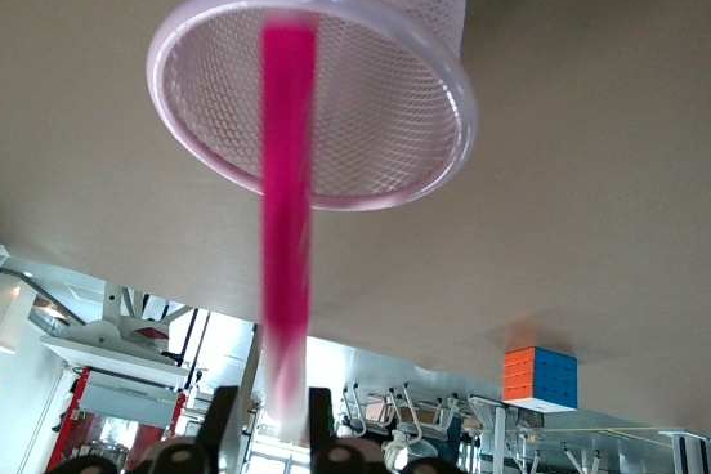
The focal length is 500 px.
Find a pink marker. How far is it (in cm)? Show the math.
Position in the image: (286, 209)
Endpoints: (262, 225), (310, 227)
Size in the image = √((310 - 262)² + (227 - 225)²) = 48 px
True size ≈ 1.3 cm
Depth = focal length × true size / size in the image = 500 × 1.3 / 48 = 13.5 cm
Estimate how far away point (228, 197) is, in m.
0.39
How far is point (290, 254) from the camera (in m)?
0.14
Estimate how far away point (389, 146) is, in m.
0.17
